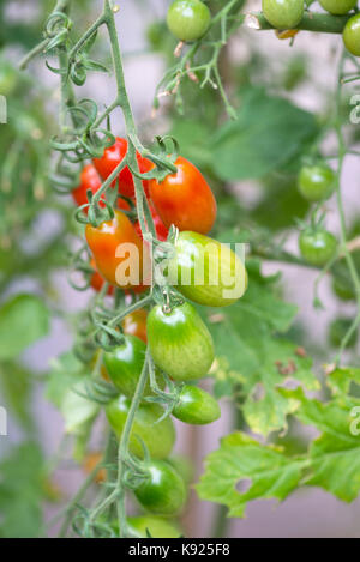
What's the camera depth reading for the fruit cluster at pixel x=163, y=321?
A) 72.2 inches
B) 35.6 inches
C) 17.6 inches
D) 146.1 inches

C

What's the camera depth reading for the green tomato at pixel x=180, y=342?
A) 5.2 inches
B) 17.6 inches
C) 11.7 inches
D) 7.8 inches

B

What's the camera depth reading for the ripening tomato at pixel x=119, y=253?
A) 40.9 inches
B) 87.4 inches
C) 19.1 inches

C

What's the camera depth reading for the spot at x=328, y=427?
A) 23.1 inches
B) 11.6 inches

A

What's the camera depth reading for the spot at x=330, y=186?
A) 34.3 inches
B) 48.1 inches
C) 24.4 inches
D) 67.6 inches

C

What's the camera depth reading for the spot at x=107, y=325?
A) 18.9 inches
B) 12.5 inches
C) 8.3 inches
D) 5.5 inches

A

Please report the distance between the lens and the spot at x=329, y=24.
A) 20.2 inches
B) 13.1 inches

A

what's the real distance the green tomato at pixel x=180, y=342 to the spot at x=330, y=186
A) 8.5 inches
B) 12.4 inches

A

